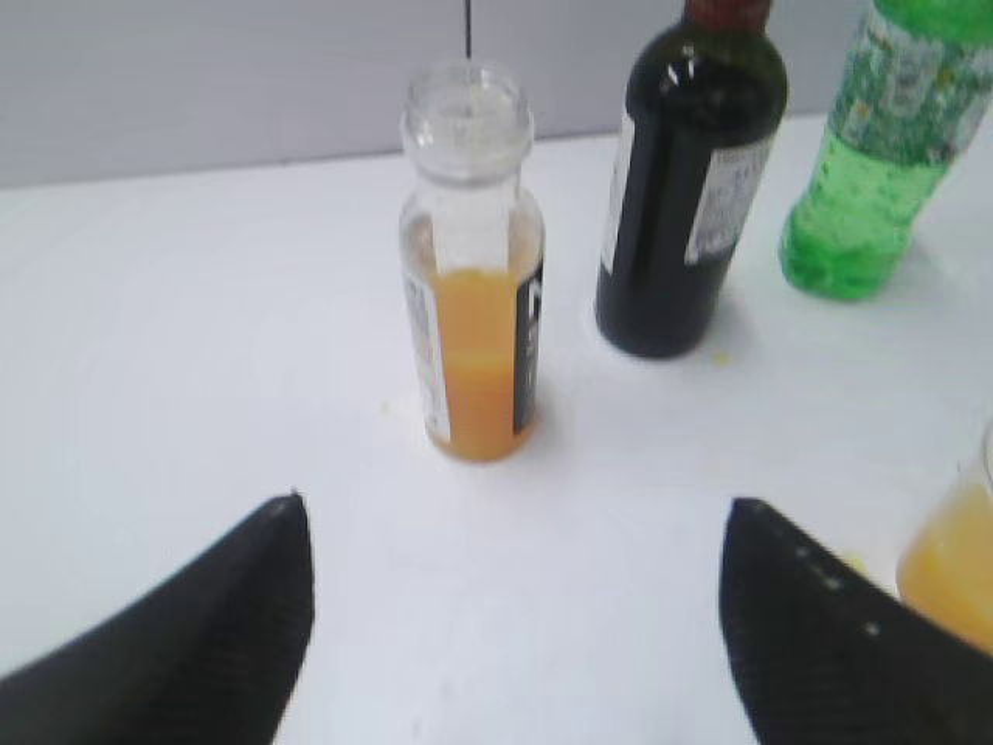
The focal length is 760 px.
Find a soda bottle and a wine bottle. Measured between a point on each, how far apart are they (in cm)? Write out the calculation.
Soda bottle: pixel (911, 104), depth ≈ 32.6 cm
Wine bottle: pixel (705, 101), depth ≈ 27.7 cm
Offset across the image ≈ 10.1 cm
Depth offset = 32.6 − 27.7 = 4.9 cm
Total distance = √(offset across the image² + depth offset²) = √(10.1² + 4.9²) = 11.2 cm
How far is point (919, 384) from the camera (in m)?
0.383
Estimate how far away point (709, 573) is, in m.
0.318
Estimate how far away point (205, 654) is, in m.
0.084
